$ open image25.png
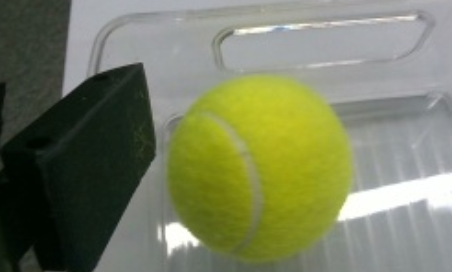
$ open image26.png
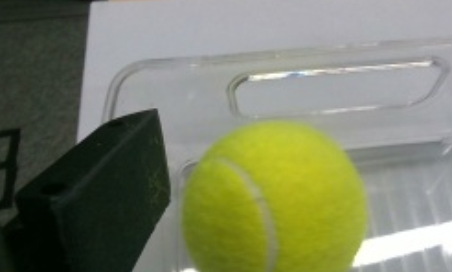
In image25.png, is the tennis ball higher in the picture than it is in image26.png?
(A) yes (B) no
(A)
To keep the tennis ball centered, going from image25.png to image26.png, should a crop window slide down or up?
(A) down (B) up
(A)
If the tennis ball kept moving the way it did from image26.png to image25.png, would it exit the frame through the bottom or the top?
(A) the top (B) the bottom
(A)
